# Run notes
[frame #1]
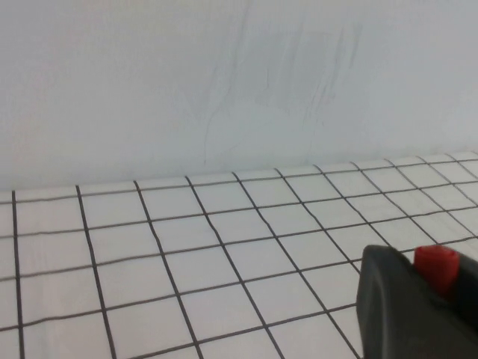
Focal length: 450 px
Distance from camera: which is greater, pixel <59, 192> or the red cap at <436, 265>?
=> pixel <59, 192>
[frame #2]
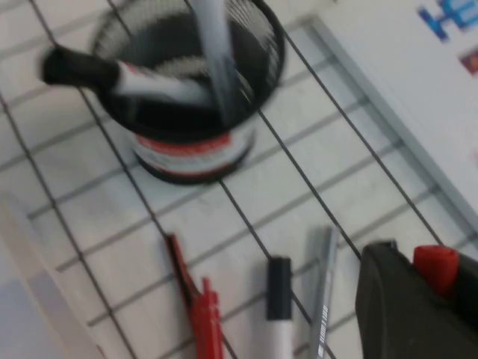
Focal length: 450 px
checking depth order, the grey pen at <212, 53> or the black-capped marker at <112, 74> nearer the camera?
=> black-capped marker
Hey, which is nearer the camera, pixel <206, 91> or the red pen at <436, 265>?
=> red pen at <436, 265>
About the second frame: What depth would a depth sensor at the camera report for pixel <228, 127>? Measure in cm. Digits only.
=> 21.0
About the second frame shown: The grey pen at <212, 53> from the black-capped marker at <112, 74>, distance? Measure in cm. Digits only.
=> 6.3
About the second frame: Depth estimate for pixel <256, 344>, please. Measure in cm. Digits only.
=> 26.4
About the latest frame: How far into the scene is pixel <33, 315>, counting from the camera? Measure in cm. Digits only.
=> 22.2
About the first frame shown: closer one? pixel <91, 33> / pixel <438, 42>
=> pixel <91, 33>
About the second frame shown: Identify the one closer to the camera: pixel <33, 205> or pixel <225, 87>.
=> pixel <225, 87>
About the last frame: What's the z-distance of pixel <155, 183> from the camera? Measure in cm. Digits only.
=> 29.2
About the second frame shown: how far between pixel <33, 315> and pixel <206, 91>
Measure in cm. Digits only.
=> 14.5
